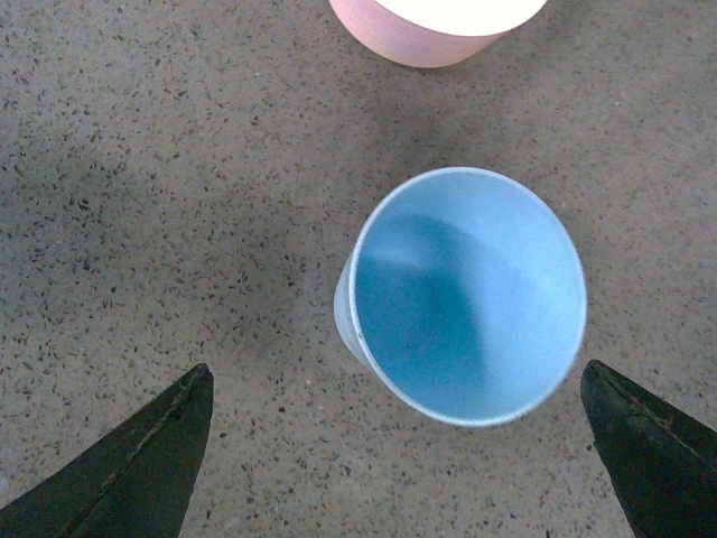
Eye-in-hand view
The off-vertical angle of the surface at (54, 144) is 90 deg.
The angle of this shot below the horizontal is 72 deg.
